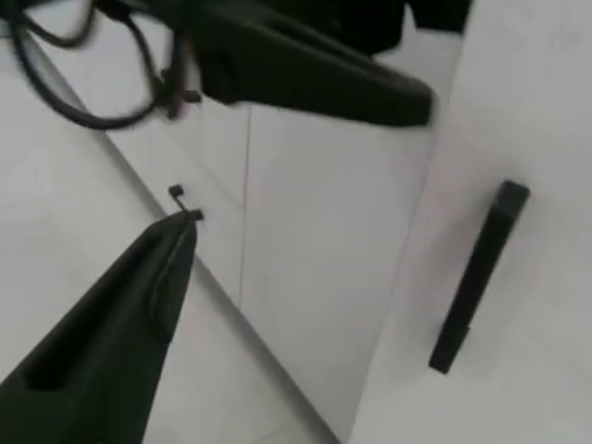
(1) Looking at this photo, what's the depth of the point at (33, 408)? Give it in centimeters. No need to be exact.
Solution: about 8 centimeters
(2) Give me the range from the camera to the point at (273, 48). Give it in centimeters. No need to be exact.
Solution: about 17 centimeters
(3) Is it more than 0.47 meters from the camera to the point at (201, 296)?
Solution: yes
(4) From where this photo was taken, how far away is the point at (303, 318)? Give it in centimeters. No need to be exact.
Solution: about 71 centimeters
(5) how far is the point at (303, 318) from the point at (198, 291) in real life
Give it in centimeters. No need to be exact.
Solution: about 42 centimeters
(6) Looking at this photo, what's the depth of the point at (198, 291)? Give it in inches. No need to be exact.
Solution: about 43 inches
